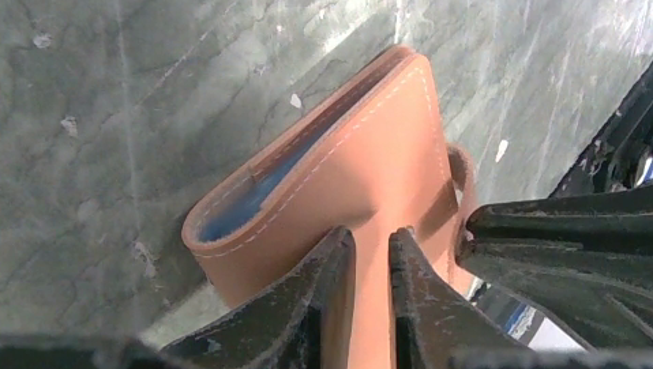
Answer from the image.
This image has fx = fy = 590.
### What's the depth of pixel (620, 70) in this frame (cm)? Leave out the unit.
31.9

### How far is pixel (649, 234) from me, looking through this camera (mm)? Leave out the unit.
138

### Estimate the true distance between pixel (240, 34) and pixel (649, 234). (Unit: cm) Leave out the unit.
10.7

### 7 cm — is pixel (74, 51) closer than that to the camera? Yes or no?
No.

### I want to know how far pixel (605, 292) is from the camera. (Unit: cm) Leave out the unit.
13.5

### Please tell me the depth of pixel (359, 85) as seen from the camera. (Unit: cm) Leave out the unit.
15.2

